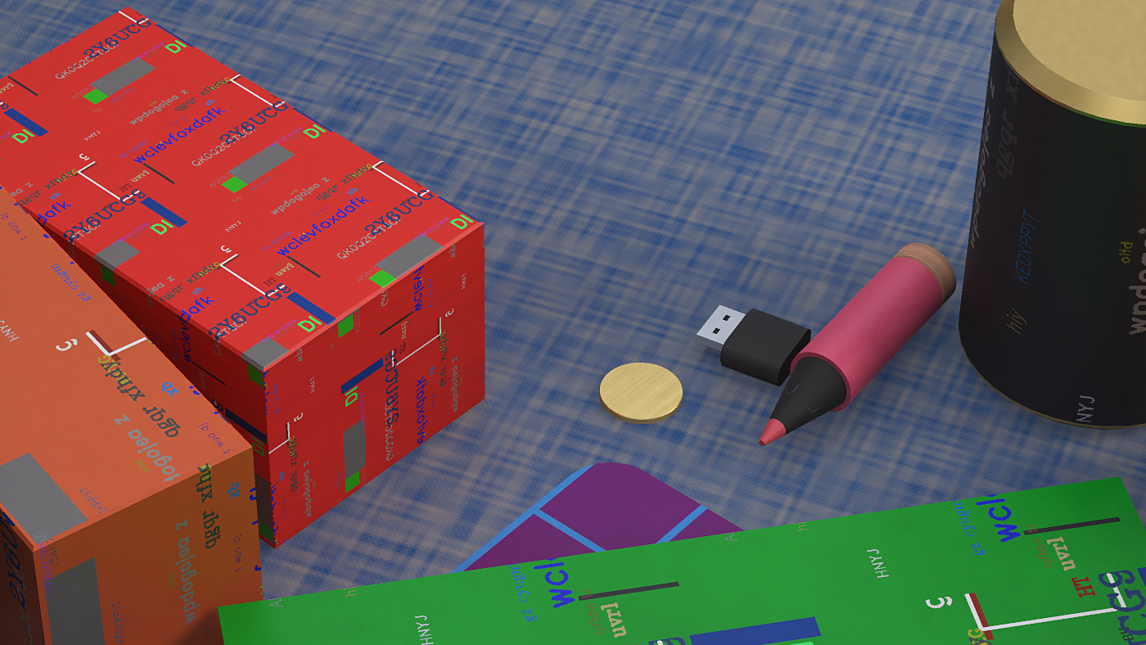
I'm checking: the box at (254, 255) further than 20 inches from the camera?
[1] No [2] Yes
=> [2]
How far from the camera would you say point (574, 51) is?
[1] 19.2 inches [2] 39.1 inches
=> [2]
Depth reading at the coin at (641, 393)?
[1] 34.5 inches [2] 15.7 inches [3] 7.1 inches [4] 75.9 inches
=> [1]
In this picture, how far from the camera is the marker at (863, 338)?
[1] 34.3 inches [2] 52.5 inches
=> [1]
